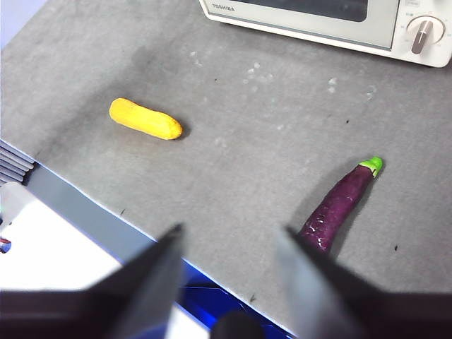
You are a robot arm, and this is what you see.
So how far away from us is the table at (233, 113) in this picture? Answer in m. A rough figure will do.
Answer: 0.47 metres, roughly.
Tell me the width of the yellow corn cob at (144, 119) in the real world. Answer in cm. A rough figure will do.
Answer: Probably around 4 centimetres.
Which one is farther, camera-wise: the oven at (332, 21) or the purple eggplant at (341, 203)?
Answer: The oven sits farther back.
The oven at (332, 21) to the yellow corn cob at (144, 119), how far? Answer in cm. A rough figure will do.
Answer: About 29 centimetres, straight-line.
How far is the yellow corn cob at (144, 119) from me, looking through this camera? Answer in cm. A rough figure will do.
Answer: I'd estimate 47 centimetres.
